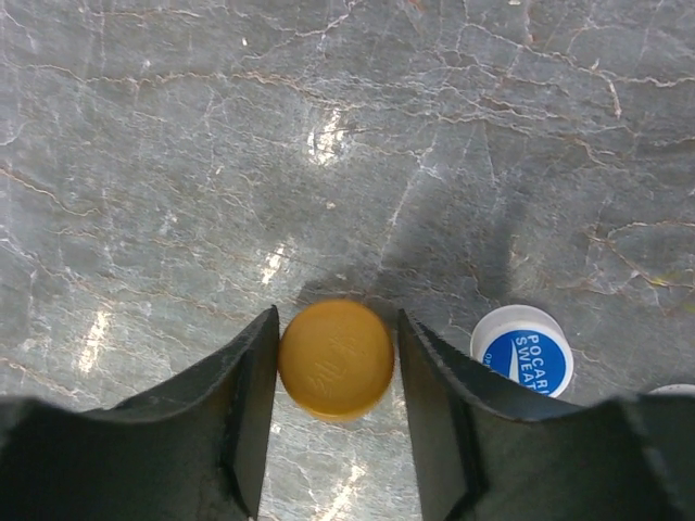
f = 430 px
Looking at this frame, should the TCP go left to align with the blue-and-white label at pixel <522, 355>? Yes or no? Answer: no
